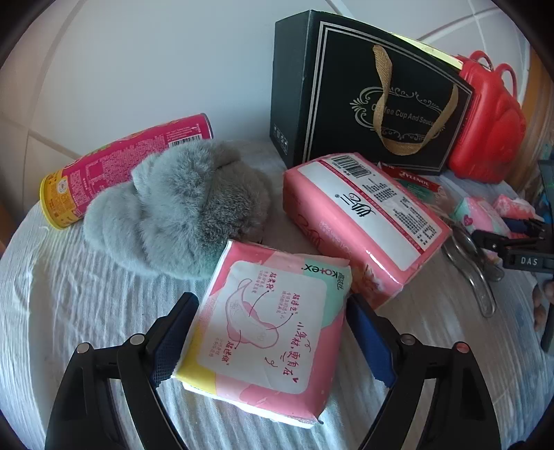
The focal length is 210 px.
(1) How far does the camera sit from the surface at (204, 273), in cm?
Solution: around 12.5 centimetres
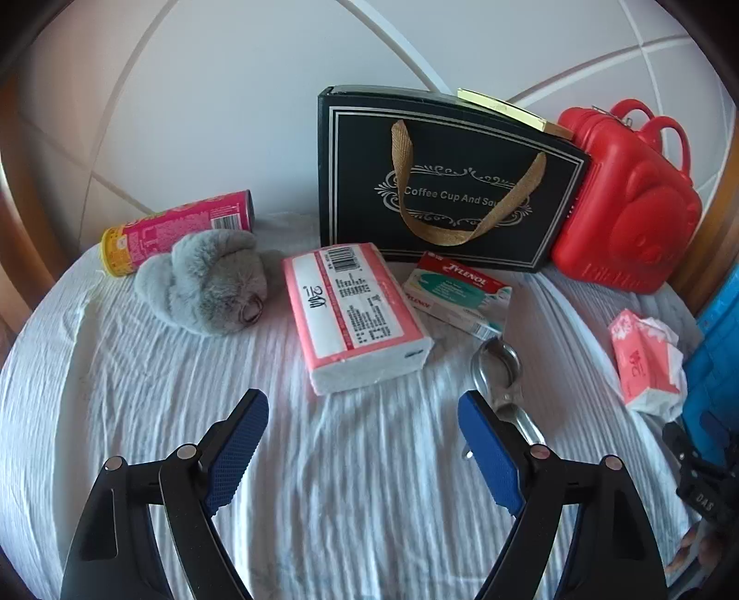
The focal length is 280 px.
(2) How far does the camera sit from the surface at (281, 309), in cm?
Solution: around 26.5 centimetres
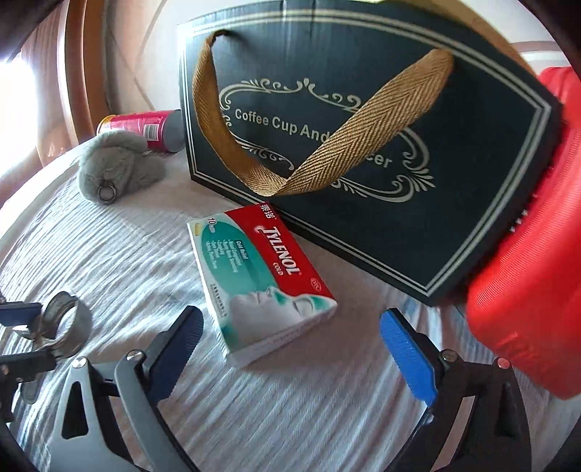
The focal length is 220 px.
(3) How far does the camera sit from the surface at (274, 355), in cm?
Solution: around 12.4 centimetres
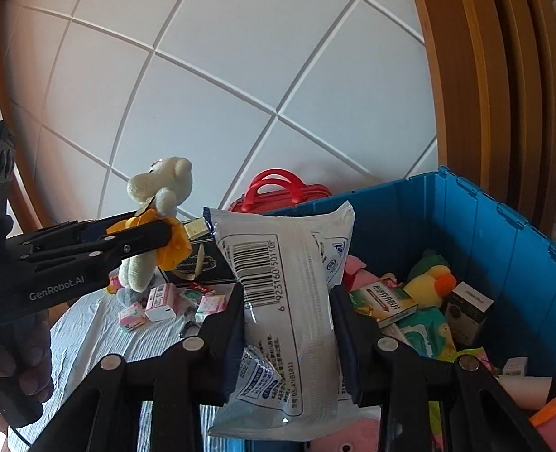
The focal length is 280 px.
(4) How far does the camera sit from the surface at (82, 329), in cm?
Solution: around 78.9 centimetres
